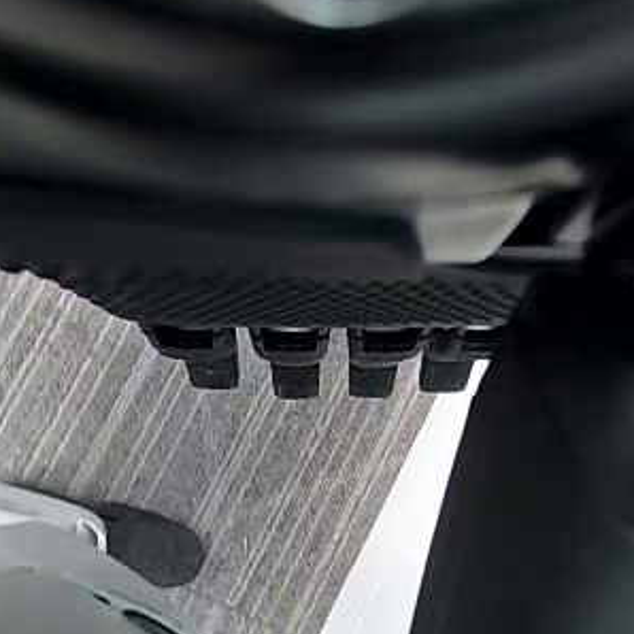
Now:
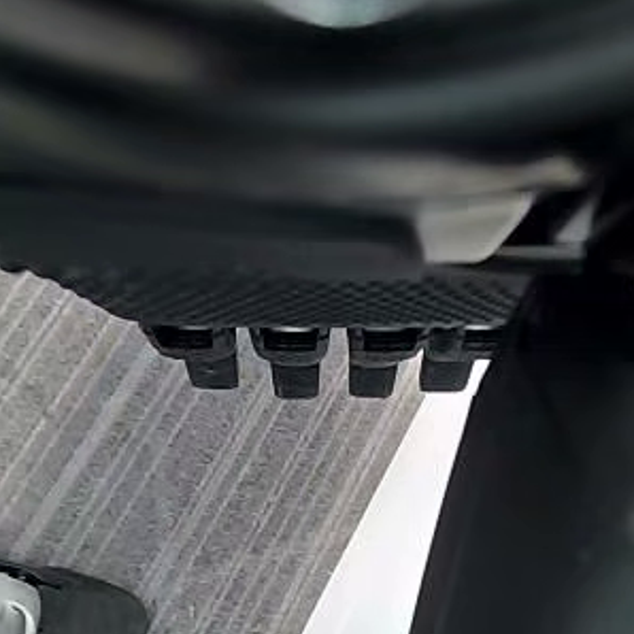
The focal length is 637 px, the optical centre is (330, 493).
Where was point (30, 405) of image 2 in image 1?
[75, 343]
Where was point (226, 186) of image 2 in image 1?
on the gripper
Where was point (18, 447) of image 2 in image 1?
[67, 387]
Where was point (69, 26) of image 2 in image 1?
on the gripper
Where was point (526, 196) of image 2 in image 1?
on the gripper
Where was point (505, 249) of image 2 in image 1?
on the gripper
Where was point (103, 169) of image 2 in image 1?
on the gripper
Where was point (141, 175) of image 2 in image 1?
on the gripper
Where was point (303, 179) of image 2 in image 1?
on the gripper
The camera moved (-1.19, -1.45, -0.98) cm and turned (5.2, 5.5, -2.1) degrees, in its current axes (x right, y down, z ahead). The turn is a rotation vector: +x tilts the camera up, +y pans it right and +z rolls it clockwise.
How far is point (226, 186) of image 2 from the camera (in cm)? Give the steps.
Same point in image 1: it moves with the camera, so can't triangulate
Depth by eye ≈ 5.2 cm
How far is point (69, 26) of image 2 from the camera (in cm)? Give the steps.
Same point in image 1: it moves with the camera, so can't triangulate
Depth by eye ≈ 4.3 cm
